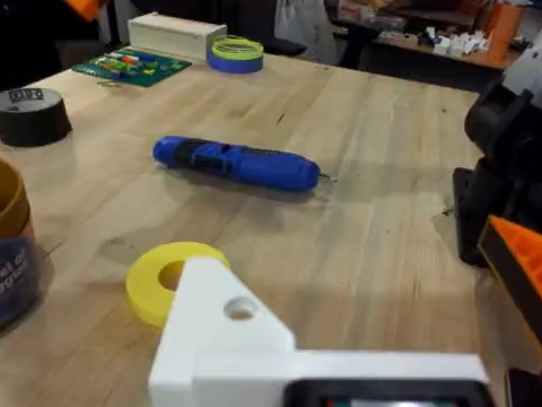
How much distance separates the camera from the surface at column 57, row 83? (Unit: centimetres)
73.8 centimetres
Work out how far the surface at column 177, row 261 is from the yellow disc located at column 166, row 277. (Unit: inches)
0.7 inches
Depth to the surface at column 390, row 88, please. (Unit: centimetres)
83.8 centimetres
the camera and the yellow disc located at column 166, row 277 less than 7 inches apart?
no
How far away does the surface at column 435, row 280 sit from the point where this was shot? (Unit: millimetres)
393 millimetres
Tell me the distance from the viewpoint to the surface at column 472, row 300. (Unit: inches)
14.8 inches
